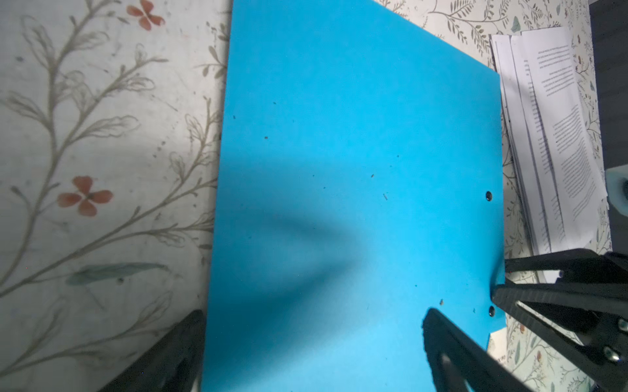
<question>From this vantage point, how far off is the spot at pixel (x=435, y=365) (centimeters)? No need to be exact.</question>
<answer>9cm or so.</answer>
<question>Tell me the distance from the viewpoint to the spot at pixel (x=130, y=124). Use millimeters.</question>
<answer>Close to 90mm.</answer>
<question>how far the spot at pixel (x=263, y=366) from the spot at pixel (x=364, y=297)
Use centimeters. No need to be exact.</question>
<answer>The distance is about 6cm.</answer>
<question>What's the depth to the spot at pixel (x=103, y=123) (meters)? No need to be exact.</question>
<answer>The spot at pixel (x=103, y=123) sits about 0.09m away.</answer>
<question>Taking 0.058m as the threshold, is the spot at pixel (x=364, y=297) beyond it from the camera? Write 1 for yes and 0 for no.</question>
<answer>1</answer>
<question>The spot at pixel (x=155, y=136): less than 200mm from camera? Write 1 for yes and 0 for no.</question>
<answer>1</answer>
